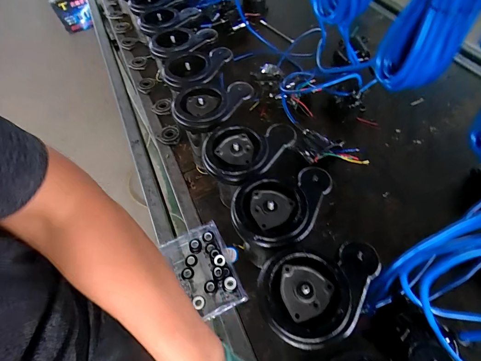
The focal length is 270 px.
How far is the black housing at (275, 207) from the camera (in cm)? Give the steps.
Edge pixels: (230, 214), (331, 189)
Physical size ≈ 15.9 cm
Size in pixels = √((331 − 230)² + (214 − 189)²) = 104 px
Distance from the camera = focal length × physical size ÷ size in pixels = 270 × 15.9 ÷ 104 = 41.3 cm
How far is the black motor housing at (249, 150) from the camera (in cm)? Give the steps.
Edge pixels: (202, 147), (296, 141)
Physical size ≈ 16.5 cm
Size in pixels = √((296 − 202)² + (147 − 141)²) = 94 px
Distance from the camera = focal length × physical size ÷ size in pixels = 270 × 16.5 ÷ 94 = 47.4 cm
